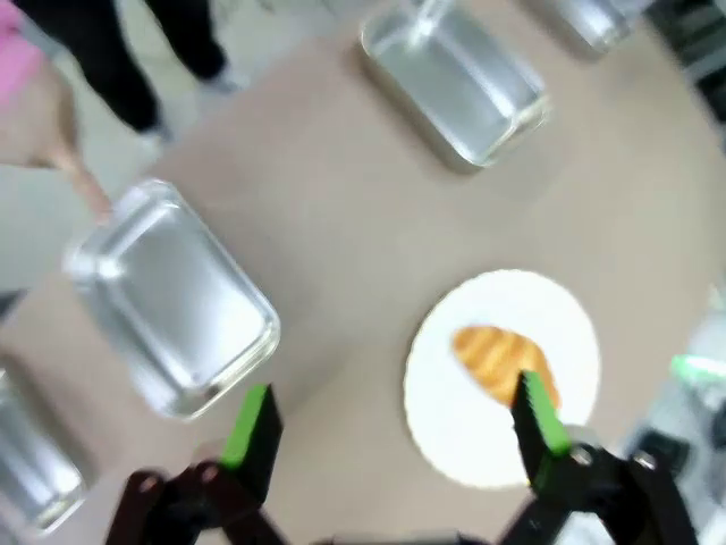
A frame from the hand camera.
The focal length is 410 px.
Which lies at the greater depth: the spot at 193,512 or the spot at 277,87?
Of the spot at 193,512 and the spot at 277,87, the one with the larger depth is the spot at 277,87.
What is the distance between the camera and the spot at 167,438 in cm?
Along the camera's viewing axis, the spot at 167,438 is 35.2cm out.
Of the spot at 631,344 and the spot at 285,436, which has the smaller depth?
Of the two, the spot at 631,344 and the spot at 285,436, the one nearest the camera is the spot at 285,436.
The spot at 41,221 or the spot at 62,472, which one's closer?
Comparing how far the spot at 62,472 and the spot at 41,221 are from the camera, the nearer is the spot at 62,472.
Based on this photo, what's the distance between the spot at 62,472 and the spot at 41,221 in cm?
The segment joining the spot at 62,472 and the spot at 41,221 has a length of 124.9cm.
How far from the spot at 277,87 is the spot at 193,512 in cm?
A string stretched from the spot at 193,512 to the spot at 277,87 would measure 39.5cm.
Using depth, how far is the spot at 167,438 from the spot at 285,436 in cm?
As the crow flies, the spot at 167,438 to the spot at 285,436 is 11.9cm.
